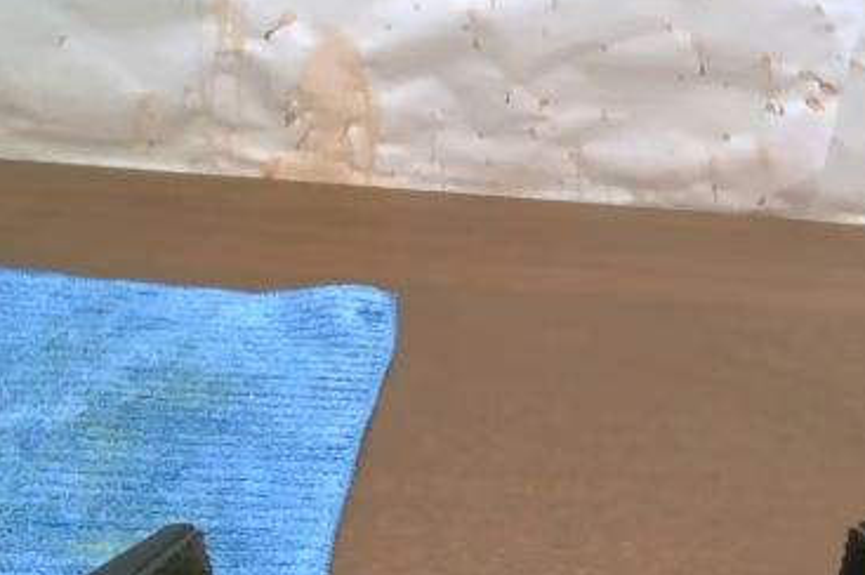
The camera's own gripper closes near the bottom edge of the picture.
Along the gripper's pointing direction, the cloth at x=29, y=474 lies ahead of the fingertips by 16.6 centimetres.
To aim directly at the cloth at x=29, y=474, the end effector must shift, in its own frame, down.
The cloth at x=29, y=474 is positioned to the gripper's left.
